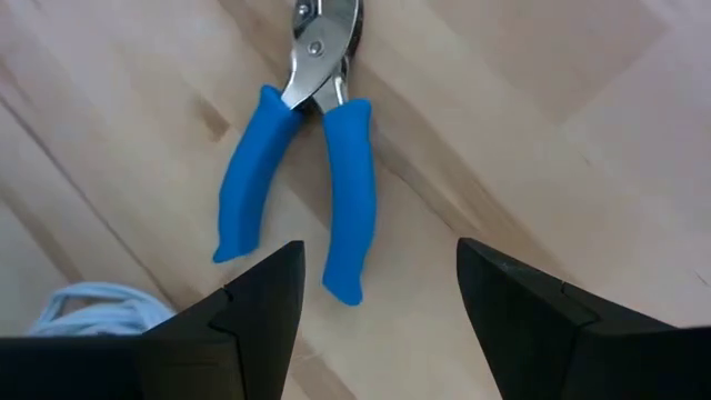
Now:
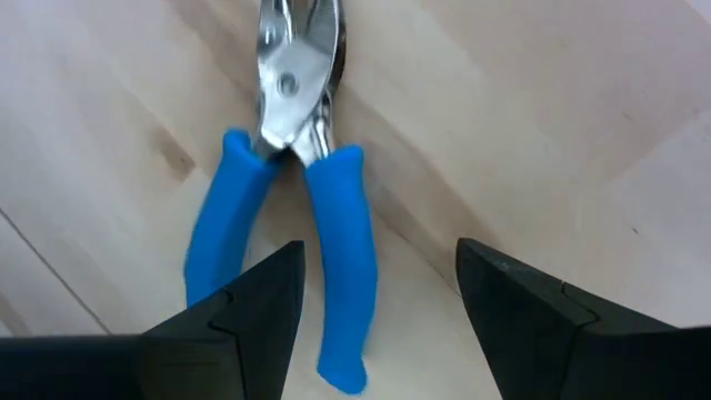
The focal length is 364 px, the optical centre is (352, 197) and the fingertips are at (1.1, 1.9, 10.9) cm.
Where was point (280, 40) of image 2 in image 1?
[311, 16]
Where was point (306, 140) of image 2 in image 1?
[326, 92]
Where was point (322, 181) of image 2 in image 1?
[336, 126]
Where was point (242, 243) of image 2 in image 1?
[265, 186]
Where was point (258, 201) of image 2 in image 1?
[282, 147]
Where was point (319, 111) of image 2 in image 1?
[338, 69]
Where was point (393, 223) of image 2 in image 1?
[394, 167]
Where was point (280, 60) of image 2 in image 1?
[310, 31]
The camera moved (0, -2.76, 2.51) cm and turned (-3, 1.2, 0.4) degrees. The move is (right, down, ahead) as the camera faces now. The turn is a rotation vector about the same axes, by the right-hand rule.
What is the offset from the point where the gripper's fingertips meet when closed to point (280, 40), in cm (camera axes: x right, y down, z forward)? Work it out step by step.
In image 1: (311, 16)
Lens distortion: small
Without the rotation = (311, 16) rotated by (3, -1.2, -0.4) degrees = (301, -9)
Disparity in y = -9 - 40 = -49 px
Pixels from centre = -9 - 197 = -206 px
Depth = (focal length * move down - pixels from centre * move ahead) / disparity = (364 * (-2.76) - (-206) * 2.51) / (-49) = (-1004.64 - (-517.06)) / (-49) = -487.58 / (-49) = 10.0 cm
Right of the camera = (x - centre x) * depth / focal length = (280 - 352) * 10.0 / 364 = -2.0 cm
Down from the camera = (y - centre y) * depth / focal length = (40 - 197) * 10.0 / 364 = -4.3 cm
Offset = (right, down, depth) - fingertips = (-2.0, -4.3, 10.0) - (1.1, 1.9, 10.9) = (-3.1, -6.2, -0.9) cm
If I closed now, would that point be between the fingertips? no
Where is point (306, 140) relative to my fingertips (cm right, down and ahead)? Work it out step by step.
In image 1: (326, 92)
Lens distortion: small
Without the rotation = (326, 92) rotated by (3, -1.2, -0.4) degrees = (317, 71)
Disparity in y = 71 - 140 = -69 px
Pixels from centre = 71 - 197 = -126 px
Depth = (focal length * move down - pixels from centre * move ahead) / disparity = (364 * (-2.76) - (-126) * 2.51) / (-69) = (-1004.64 - (-316.26)) / (-69) = -688.38 / (-69) = 10.0 cm
Right of the camera = (x - centre x) * depth / focal length = (306 - 352) * 10.0 / 364 = -1.3 cm
Down from the camera = (y - centre y) * depth / focal length = (140 - 197) * 10.0 / 364 = -1.6 cm
Offset = (right, down, depth) - fingertips = (-1.3, -1.6, 10.0) - (1.1, 1.9, 10.9) = (-2.4, -3.5, -0.9) cm
If I closed now, would that point be between the fingertips? no
